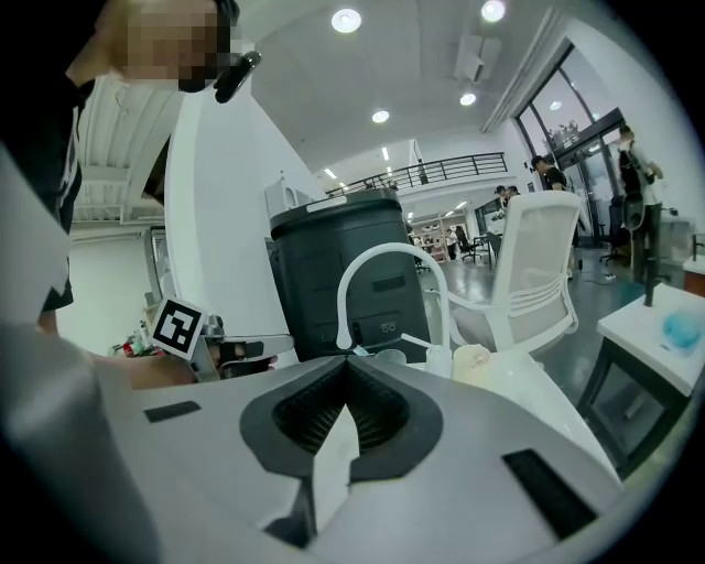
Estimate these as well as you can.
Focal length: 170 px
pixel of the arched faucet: x=342, y=292
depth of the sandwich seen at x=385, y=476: sandwich not visible
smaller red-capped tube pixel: smaller red-capped tube not visible
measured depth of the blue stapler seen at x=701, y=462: no blue stapler in this image
